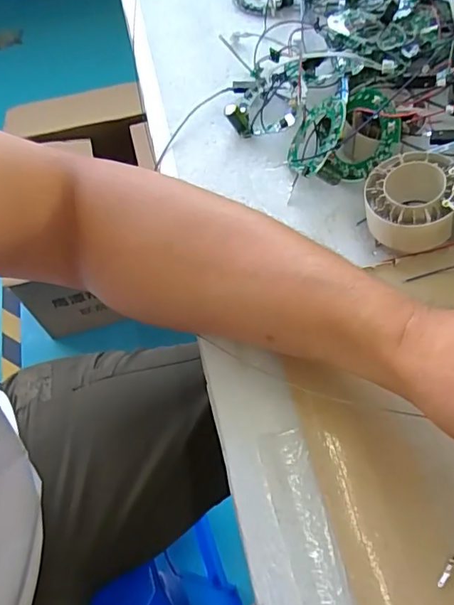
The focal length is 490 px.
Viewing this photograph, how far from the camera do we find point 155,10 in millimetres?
517

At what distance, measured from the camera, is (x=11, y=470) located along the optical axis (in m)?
0.377

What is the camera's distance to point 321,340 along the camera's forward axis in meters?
0.247

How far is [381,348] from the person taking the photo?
222 mm

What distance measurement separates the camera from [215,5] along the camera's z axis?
52.5 centimetres

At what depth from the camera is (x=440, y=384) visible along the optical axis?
0.619 feet

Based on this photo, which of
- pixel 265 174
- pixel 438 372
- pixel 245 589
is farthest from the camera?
pixel 245 589

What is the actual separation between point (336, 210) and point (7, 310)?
43.91 inches

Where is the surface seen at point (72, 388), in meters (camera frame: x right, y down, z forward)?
(-0.152, 0.088, 0.498)

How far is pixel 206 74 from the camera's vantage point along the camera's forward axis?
47.3 centimetres

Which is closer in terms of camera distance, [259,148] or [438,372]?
[438,372]

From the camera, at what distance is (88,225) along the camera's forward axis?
1.007ft

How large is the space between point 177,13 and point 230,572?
0.898 metres

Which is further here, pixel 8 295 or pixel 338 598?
pixel 8 295

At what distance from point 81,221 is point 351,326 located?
17.7 centimetres

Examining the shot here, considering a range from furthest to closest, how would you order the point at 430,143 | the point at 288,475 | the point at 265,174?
the point at 265,174
the point at 430,143
the point at 288,475

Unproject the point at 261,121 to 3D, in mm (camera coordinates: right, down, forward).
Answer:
(31, -149, 415)

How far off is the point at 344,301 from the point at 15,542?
0.317m

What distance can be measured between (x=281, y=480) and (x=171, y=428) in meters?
0.208

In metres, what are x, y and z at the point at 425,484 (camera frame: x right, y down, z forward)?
(0.114, 0.104, 0.261)

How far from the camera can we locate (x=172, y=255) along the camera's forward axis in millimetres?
284

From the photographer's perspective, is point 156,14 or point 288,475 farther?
point 156,14

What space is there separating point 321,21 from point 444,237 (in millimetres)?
252
